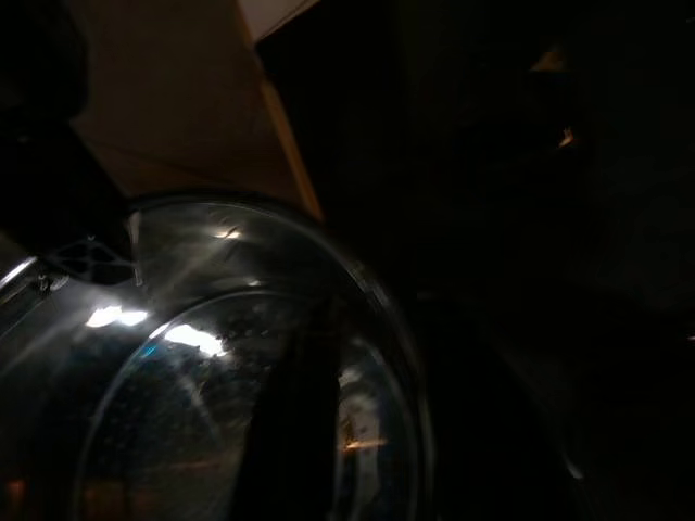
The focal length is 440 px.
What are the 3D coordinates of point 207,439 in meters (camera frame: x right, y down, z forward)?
(-0.055, 0.071, 0.168)

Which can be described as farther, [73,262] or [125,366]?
[125,366]

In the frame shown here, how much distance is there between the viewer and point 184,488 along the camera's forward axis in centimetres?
16.7

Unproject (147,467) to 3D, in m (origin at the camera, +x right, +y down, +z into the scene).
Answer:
(-0.082, 0.086, 0.175)

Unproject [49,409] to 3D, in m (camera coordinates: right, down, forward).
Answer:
(-0.125, 0.065, 0.181)

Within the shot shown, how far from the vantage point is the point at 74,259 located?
13.5 cm

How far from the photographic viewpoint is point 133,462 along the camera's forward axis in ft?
0.588

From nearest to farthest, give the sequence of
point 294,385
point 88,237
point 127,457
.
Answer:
1. point 294,385
2. point 88,237
3. point 127,457

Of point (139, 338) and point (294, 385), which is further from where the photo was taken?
point (139, 338)

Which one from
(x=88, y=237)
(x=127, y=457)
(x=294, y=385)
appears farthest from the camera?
(x=127, y=457)

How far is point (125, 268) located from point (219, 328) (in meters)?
0.050

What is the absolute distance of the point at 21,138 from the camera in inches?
4.10

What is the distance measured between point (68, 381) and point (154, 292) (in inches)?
2.12

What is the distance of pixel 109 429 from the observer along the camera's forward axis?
185 mm

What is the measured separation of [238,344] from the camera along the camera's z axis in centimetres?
17.9

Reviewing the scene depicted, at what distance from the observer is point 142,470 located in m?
0.176

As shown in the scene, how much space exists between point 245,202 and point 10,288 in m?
0.091

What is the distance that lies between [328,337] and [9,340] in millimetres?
149

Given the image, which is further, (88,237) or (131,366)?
(131,366)

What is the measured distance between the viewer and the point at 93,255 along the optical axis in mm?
135

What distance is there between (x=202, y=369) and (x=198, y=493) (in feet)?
0.151

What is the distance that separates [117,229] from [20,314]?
7.0 cm

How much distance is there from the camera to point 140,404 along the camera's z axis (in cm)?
18.4
